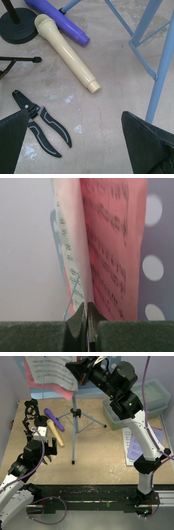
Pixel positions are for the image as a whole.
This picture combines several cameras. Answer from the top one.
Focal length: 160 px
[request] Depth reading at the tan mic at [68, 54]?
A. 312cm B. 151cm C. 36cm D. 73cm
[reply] C
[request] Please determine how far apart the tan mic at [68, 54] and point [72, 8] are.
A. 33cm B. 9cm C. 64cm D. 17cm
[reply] D
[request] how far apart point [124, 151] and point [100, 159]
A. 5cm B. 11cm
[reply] A
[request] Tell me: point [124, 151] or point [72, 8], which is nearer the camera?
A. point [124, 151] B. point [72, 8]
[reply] A
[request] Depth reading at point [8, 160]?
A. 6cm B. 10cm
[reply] B
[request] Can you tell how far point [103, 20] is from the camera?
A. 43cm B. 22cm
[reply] A
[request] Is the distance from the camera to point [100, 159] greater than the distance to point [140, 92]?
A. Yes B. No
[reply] B
